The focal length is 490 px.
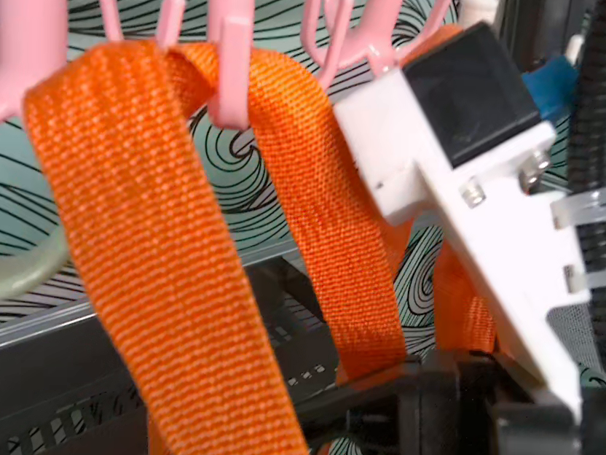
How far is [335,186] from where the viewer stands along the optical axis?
0.137 meters

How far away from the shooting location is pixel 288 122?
12.9 centimetres

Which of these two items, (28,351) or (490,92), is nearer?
(490,92)

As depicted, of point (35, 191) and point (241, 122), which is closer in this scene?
point (241, 122)

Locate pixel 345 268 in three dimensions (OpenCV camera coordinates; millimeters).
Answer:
(13, 12, 147)

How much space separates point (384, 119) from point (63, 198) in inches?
2.87

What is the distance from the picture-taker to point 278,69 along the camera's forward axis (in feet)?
0.412

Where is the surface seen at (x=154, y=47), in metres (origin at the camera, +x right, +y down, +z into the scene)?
(-0.024, -0.027, 0.085)

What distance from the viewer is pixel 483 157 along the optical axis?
0.114m

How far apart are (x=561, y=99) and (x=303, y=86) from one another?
0.215 feet

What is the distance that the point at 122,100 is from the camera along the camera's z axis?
0.084 metres

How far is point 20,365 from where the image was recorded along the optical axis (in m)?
0.404

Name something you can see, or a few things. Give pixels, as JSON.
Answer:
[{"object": "black ribbed cable", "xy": [598, 125]}]

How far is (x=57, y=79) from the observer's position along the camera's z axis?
0.288ft

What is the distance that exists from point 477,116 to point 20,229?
0.398 metres

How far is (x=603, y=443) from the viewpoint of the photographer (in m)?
0.097

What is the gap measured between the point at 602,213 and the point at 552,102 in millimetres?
29

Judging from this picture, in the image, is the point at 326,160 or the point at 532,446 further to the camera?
the point at 326,160
